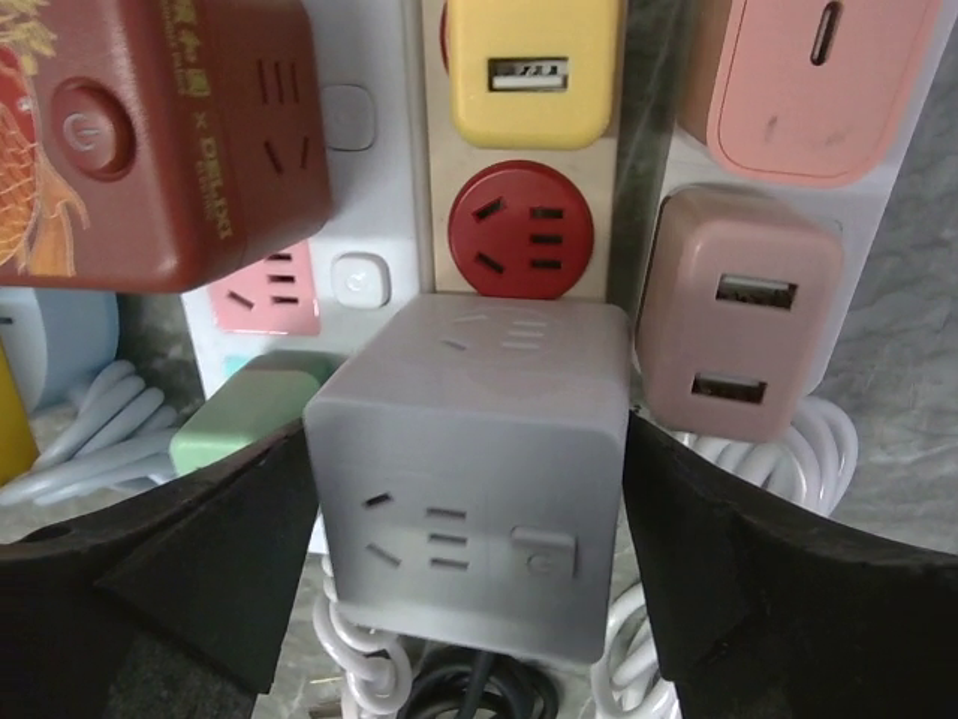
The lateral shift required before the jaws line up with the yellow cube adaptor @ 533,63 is 12 mm to the right.
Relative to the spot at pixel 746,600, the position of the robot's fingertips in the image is higher.
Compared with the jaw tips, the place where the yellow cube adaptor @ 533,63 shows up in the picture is higher.
